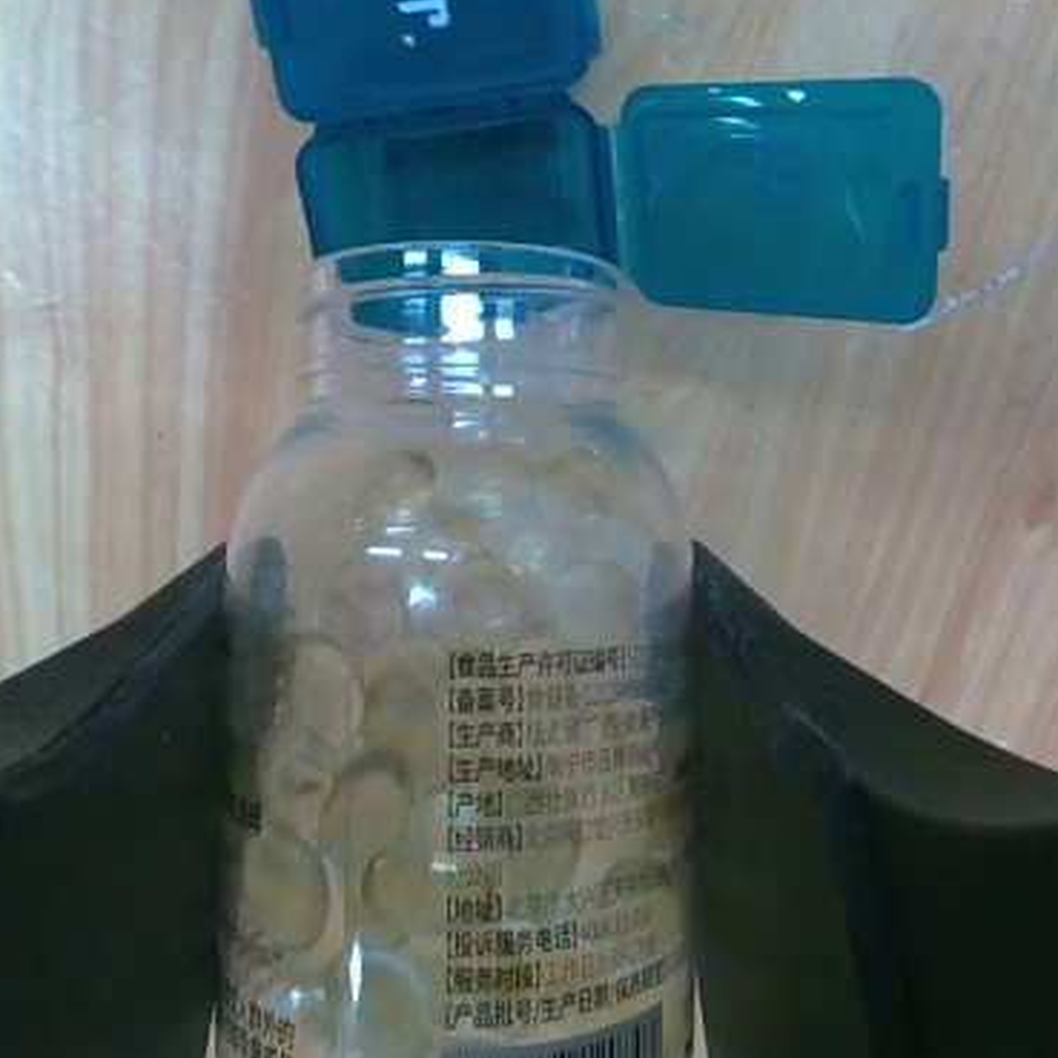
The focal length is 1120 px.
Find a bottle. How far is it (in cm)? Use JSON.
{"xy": [457, 830], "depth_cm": 9.8}
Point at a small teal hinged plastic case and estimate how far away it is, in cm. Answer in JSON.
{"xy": [425, 10], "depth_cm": 13.1}
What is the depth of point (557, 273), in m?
0.12
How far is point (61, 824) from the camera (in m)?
0.08
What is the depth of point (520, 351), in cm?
11.2
